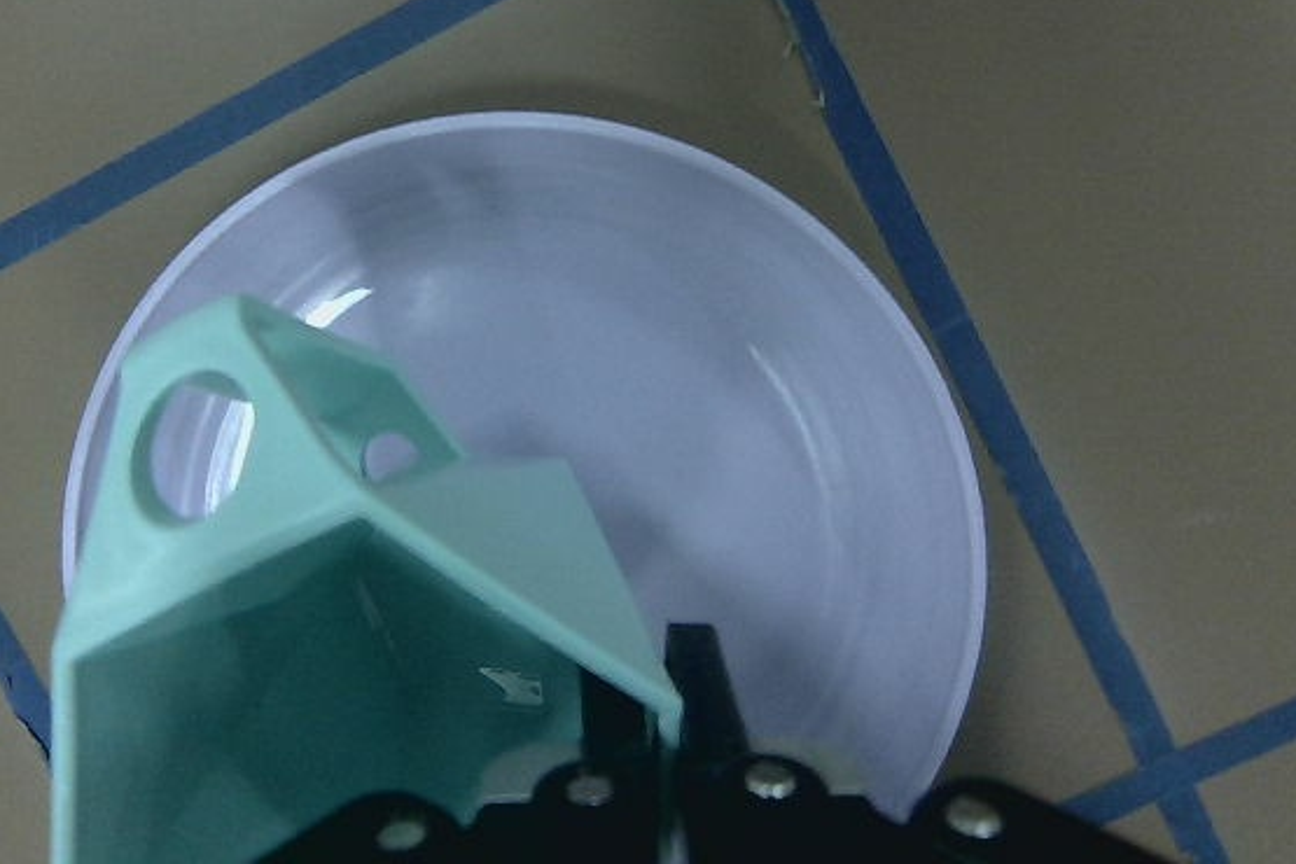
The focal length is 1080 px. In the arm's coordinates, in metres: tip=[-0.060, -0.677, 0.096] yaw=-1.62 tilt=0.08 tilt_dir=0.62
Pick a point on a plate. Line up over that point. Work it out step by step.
Plate: pixel (591, 293)
Spot straight below the gripper: (640, 532)
Gap right in the picture ≈ -0.010 m
Gap up in the picture ≈ 0.057 m
Picture right, in the arm's axes = (cos(yaw), sin(yaw)) = (cos(-1.62), sin(-1.62)) = (-0.049, -0.999)
Picture up, in the arm's axes = (-sin(yaw), cos(yaw)) = (0.999, -0.049)
Move = gap right * picture right + gap up * picture up = -0.010 * (-0.049, -0.999) + 0.057 * (0.999, -0.049) = (0.057, 0.007) m
New position = tip + move = (-0.060, -0.677) + (0.057, 0.007) = (-0.003, -0.670) m
Length of the move = sqrt(0.057^2 + 0.007^2) = 0.057 m
Lined up already (within 0.02 m)? 0.057 >= 0.02, so no
